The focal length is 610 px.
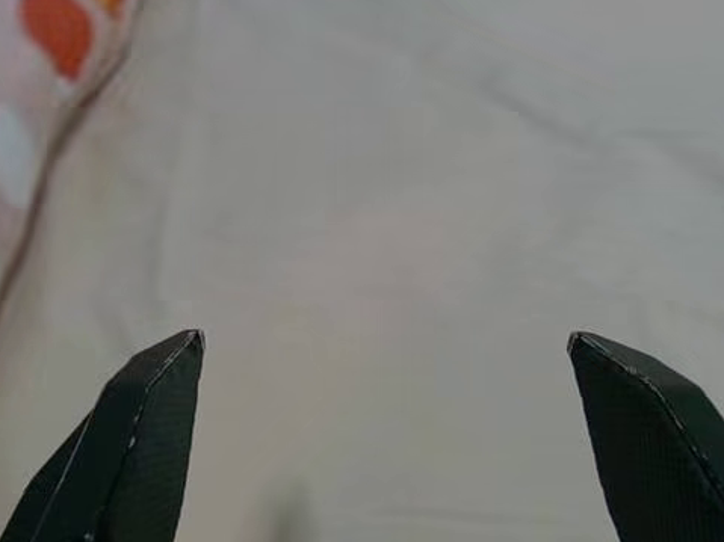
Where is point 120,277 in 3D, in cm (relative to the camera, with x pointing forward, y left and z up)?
(29.0, 11.6, -0.3)

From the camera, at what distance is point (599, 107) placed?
15.79 inches

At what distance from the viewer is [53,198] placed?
0.316 metres

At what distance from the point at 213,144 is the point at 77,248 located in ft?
0.332

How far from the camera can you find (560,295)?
30.1cm

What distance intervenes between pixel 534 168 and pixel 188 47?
245mm

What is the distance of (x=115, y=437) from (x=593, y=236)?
0.299 meters

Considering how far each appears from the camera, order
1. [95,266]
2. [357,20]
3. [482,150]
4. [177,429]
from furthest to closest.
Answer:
[357,20]
[482,150]
[95,266]
[177,429]

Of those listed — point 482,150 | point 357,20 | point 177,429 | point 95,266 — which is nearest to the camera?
point 177,429

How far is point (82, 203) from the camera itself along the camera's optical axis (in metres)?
0.317

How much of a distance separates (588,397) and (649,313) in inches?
8.41

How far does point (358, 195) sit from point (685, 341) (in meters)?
0.175

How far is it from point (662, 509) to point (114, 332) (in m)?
0.241

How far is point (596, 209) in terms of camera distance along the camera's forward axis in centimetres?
34.2

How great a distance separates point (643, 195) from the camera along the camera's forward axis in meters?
0.352

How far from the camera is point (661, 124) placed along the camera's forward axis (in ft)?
1.296

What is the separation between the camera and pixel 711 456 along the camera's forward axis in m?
0.075

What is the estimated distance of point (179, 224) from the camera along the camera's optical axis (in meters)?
0.315

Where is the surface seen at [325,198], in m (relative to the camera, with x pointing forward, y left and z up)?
(0.333, 0.020, 0.039)

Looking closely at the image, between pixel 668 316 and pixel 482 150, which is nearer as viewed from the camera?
pixel 668 316

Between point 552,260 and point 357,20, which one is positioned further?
point 357,20

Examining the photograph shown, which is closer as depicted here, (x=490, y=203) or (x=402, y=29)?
(x=490, y=203)

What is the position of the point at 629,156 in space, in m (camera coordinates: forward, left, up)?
(0.373, -0.160, 0.069)
